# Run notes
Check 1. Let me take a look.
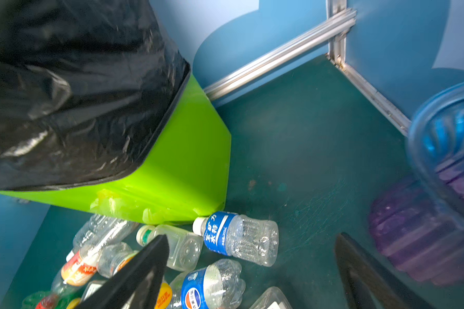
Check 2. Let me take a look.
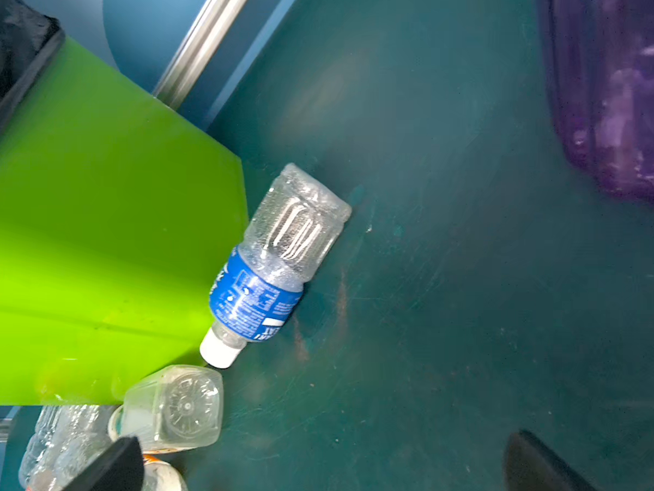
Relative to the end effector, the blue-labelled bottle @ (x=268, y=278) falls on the left.
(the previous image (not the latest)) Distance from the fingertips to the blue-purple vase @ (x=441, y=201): 104 mm.
